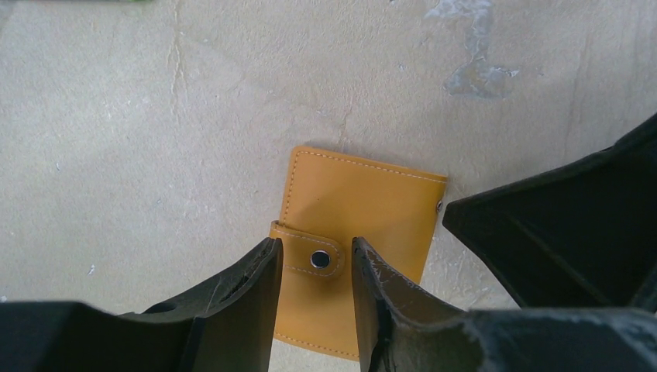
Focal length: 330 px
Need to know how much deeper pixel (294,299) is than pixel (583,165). Something like 8 centimetres.
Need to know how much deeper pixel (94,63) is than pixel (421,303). Something like 9 centimetres.
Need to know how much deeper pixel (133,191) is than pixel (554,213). Something like 7 centimetres.
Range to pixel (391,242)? Somewhere near 16 centimetres.
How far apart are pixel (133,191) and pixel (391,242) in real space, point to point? Around 14 centimetres, point to point.
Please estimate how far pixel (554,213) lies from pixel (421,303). 6 centimetres or so.
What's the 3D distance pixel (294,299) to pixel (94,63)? roughly 16 centimetres
